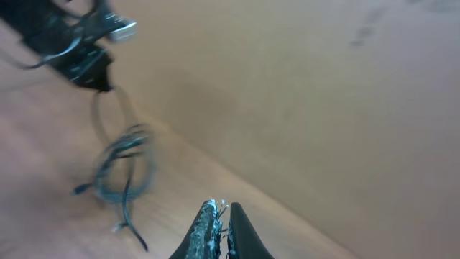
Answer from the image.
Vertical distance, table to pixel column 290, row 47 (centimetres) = 45.7
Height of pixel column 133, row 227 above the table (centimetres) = 0.0
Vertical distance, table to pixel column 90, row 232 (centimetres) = 0.0
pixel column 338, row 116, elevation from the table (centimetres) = 36.2
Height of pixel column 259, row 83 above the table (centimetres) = 33.8
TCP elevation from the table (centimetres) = 53.0
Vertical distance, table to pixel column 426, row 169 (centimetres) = 34.7
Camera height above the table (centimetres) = 61.4
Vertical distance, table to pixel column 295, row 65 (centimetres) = 42.5
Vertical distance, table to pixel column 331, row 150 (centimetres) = 26.9
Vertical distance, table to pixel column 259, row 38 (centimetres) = 44.7
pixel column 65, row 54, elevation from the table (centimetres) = 44.6
